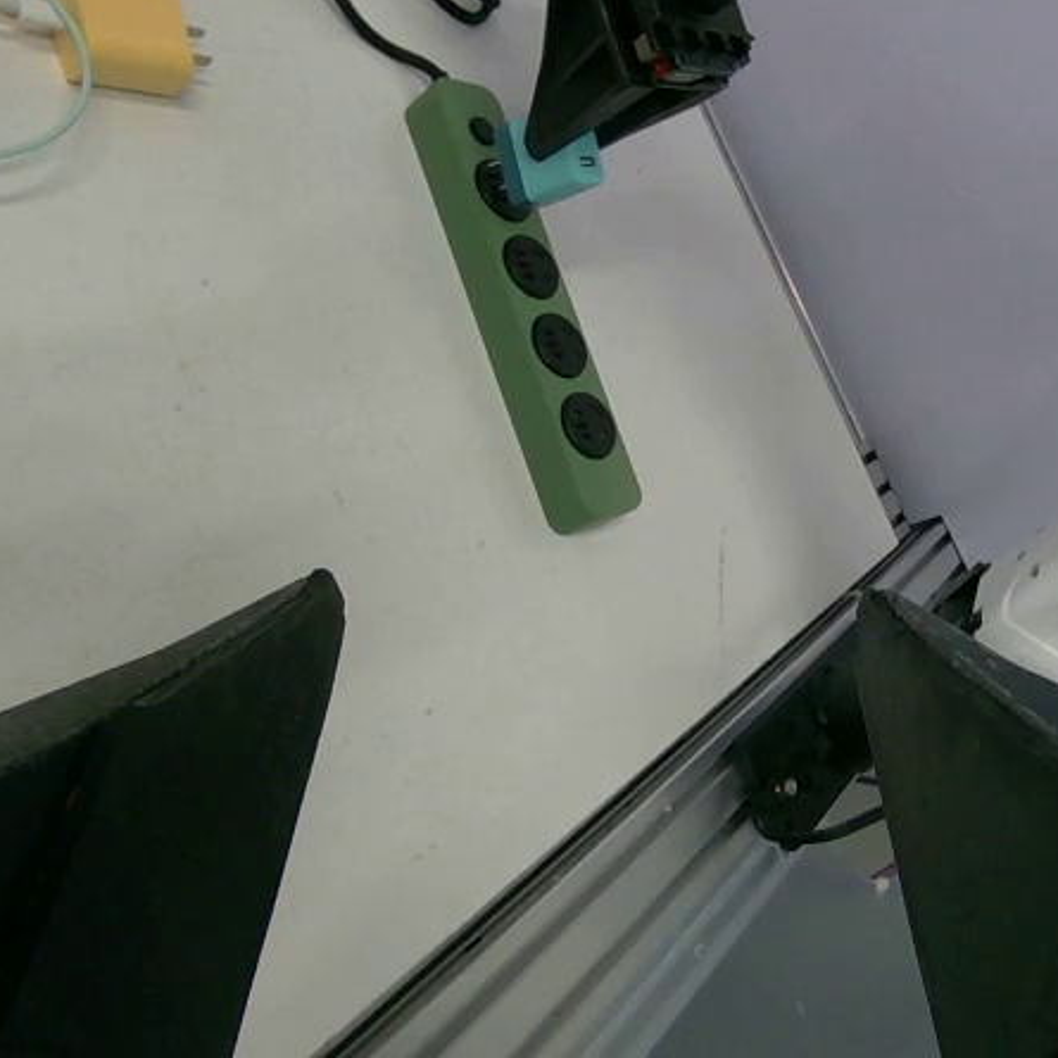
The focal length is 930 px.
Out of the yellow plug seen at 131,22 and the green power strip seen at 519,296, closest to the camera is the yellow plug.
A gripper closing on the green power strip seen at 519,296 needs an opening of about 2.0 inches.
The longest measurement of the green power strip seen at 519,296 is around 9.7 inches.
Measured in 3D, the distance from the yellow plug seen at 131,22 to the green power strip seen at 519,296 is 7.9 inches.
